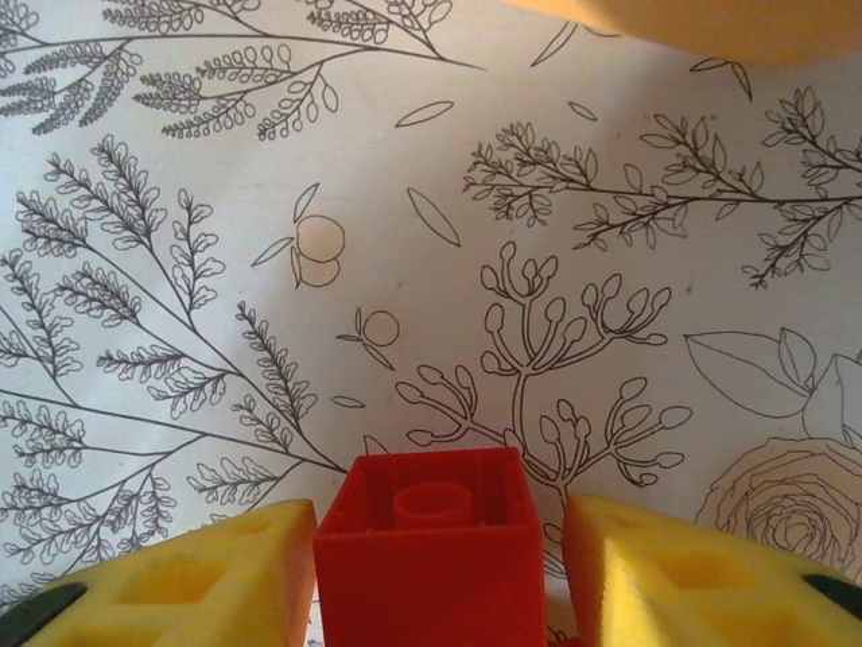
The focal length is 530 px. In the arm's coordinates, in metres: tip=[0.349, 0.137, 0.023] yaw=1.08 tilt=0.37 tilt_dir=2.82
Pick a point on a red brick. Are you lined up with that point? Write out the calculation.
Red brick: pixel (428, 506)
Going straight down, the gripper lands at: (441, 523)
Error right in the picture ≈ -0.002 m
Error up in the picture ≈ 0.006 m
Picture right, in the arm's axes = (cos(yaw), sin(yaw)) = (cos(1.08), sin(1.08)) = (0.471, 0.882)
Picture up, in the arm's axes = (-sin(yaw), cos(yaw)) = (-0.882, 0.471)
Move = error right · picture right + error up · picture up = -0.002 · (0.471, 0.882) + 0.006 · (-0.882, 0.471) = (-0.006, 0.001) m
Target = tip + move = (0.349, 0.137) + (-0.006, 0.001) = (0.343, 0.138) m
Distance to move = √((-0.006)² + 0.001²) = 0.006 m
Lined up (within 0.02 m)? 0.006 < 0.02, so yes
